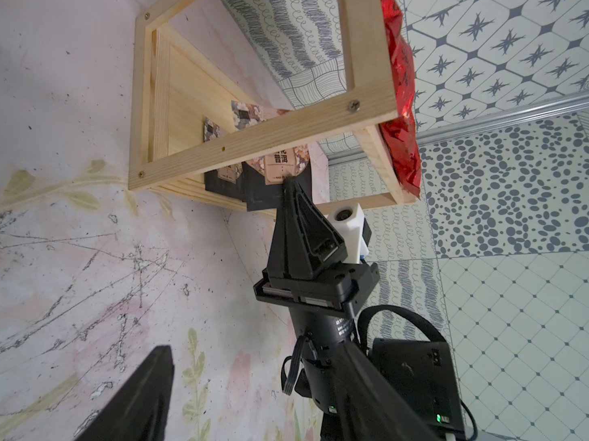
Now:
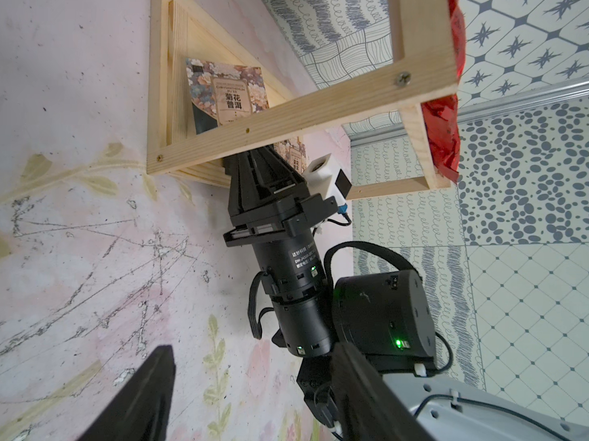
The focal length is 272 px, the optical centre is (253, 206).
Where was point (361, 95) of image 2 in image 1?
[320, 118]
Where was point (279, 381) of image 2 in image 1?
[260, 397]
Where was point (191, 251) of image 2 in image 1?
[171, 264]
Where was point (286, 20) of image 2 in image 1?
[264, 48]
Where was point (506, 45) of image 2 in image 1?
[462, 75]
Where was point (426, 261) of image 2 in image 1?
[402, 274]
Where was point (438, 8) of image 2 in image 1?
[380, 48]
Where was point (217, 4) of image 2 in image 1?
[198, 33]
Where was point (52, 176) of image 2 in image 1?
[35, 191]
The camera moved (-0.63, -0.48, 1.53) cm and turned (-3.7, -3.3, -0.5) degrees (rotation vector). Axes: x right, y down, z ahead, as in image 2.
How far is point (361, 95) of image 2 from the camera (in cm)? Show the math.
Same point in image 1: (320, 118)
Lens distortion: small, but non-square pixels can throw off triangulation
Depth ≈ 14.2 cm
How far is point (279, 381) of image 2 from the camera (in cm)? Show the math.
Same point in image 1: (260, 397)
Lens distortion: small, but non-square pixels can throw off triangulation
Depth ≈ 39.8 cm
